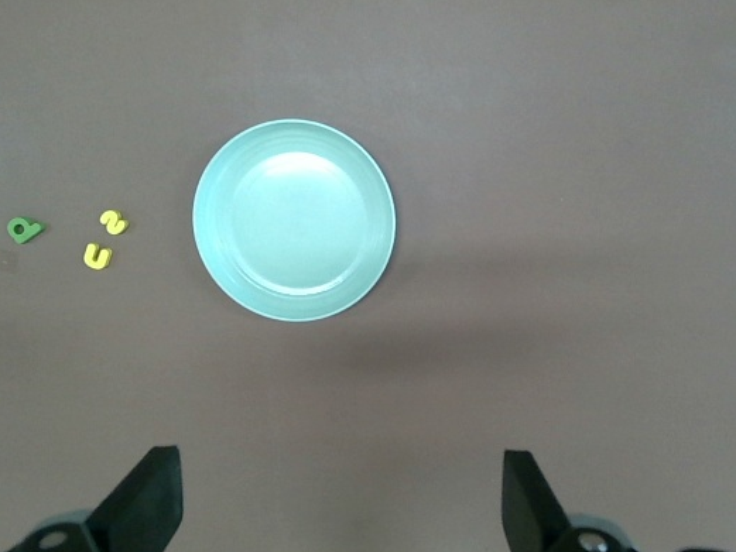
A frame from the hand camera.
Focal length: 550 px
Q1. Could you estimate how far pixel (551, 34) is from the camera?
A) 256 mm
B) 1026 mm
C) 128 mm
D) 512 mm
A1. D

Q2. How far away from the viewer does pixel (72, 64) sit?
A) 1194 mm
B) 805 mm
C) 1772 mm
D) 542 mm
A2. D

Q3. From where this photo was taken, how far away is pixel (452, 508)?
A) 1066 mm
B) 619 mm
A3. B

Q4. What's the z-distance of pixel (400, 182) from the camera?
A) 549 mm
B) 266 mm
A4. A

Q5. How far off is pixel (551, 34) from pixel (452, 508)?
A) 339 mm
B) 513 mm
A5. B

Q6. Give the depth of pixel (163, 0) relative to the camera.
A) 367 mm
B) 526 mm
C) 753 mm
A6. B

